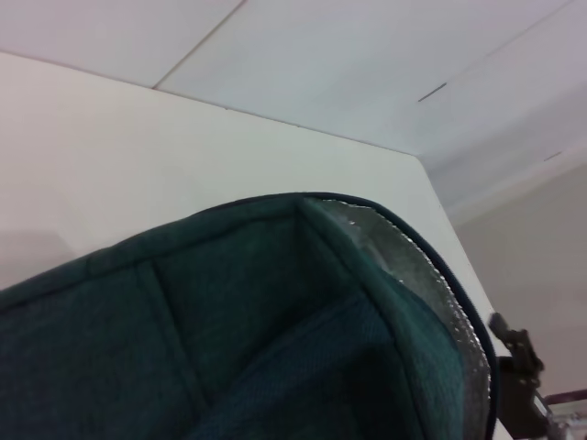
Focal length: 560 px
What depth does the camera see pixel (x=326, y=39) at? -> 547 millimeters
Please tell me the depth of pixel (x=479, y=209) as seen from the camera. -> 1568 millimeters
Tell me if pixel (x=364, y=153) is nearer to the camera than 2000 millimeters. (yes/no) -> Yes
